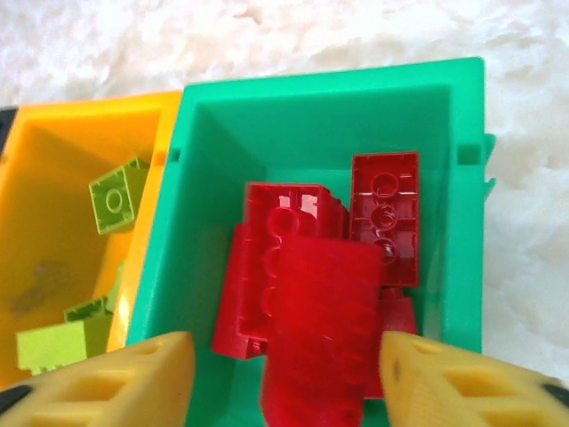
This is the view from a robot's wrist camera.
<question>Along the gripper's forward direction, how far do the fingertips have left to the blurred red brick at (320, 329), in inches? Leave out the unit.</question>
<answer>0.7</answer>
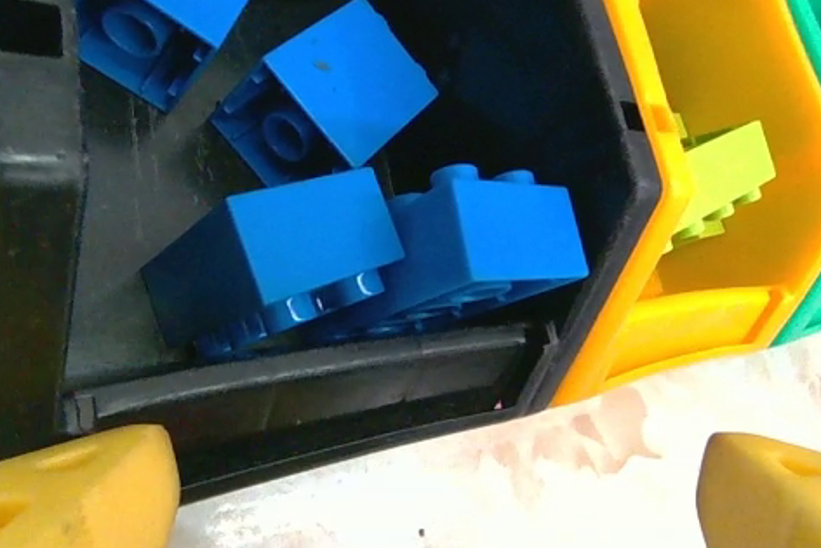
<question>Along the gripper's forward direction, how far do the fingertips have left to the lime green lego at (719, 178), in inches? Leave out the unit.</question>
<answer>4.4</answer>
